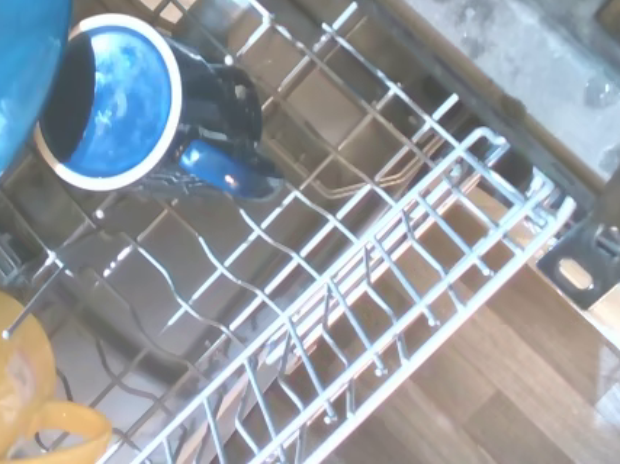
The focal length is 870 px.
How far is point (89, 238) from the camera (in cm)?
53.1
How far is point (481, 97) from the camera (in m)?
0.293
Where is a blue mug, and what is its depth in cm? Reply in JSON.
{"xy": [143, 116], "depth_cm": 40.8}
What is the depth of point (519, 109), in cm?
28.7
